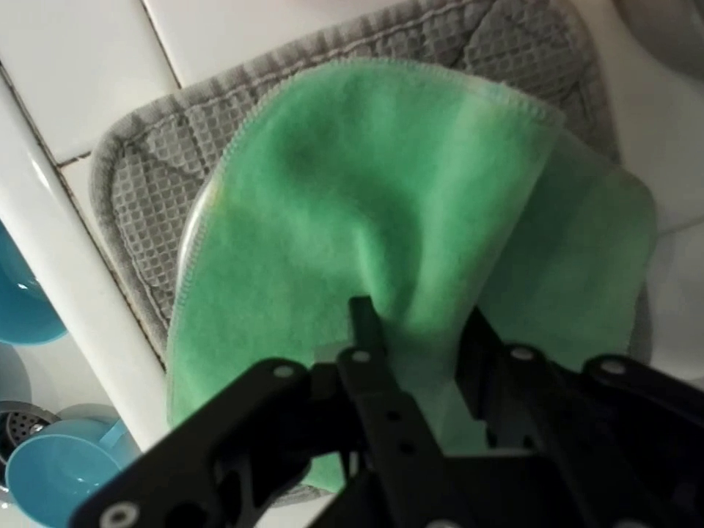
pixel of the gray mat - (153, 177)
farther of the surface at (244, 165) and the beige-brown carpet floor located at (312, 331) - not in this picture
